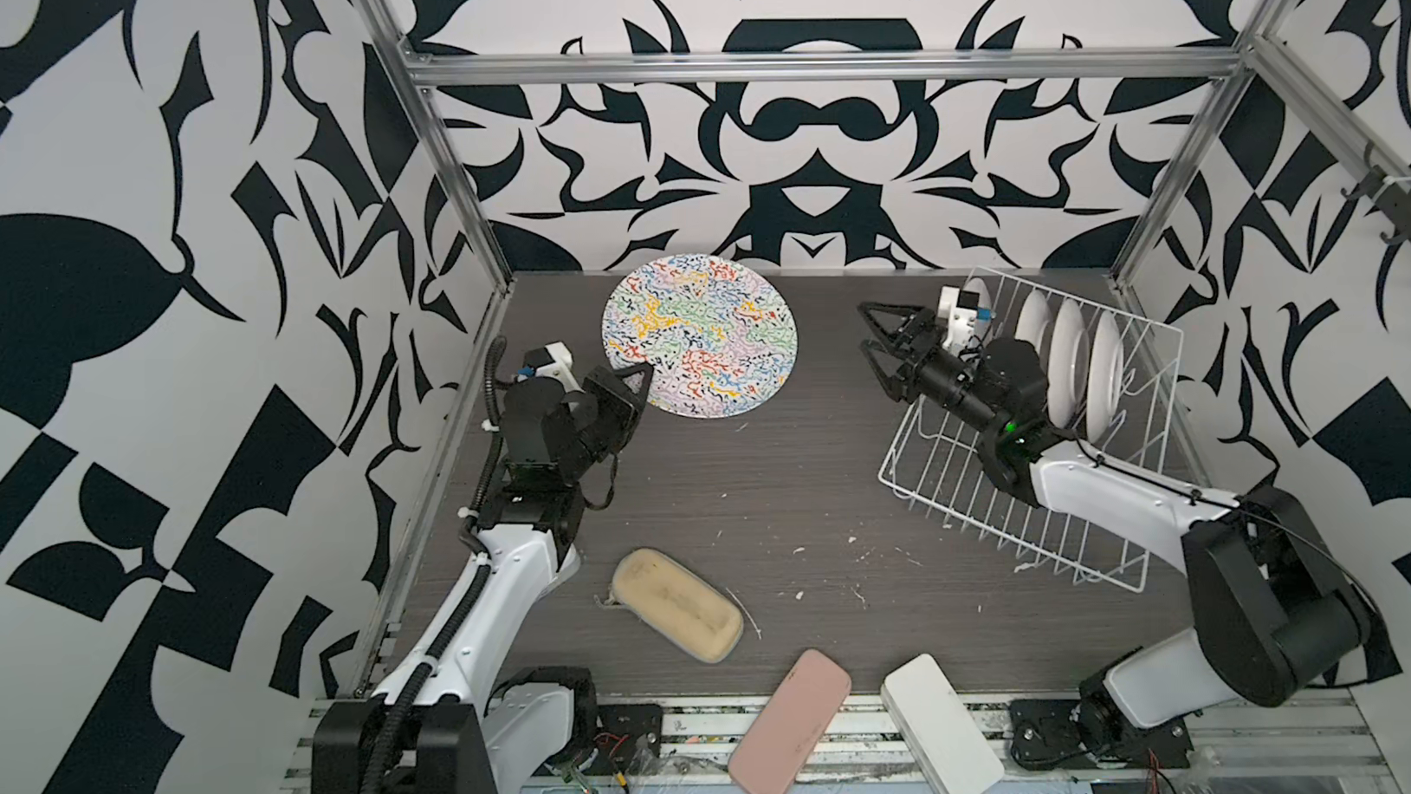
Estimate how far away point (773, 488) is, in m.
0.97
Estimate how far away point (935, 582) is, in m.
0.87
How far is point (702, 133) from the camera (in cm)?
107.0
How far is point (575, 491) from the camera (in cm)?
63.6
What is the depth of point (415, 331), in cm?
100.7
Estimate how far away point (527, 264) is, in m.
1.27
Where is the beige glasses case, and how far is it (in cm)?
(678, 603), 81.7 cm
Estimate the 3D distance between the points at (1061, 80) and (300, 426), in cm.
113.7
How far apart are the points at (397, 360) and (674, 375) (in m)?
0.45
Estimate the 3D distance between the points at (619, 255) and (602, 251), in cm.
3.5
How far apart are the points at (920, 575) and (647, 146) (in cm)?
78.7
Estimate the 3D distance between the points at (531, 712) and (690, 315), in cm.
48.0
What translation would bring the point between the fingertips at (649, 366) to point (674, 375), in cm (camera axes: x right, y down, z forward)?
3.1, 1.2, 0.3
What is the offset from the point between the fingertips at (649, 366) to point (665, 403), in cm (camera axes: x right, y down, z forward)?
2.5, 4.4, -2.4
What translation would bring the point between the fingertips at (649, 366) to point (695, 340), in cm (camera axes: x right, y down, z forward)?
5.2, -3.3, 3.8
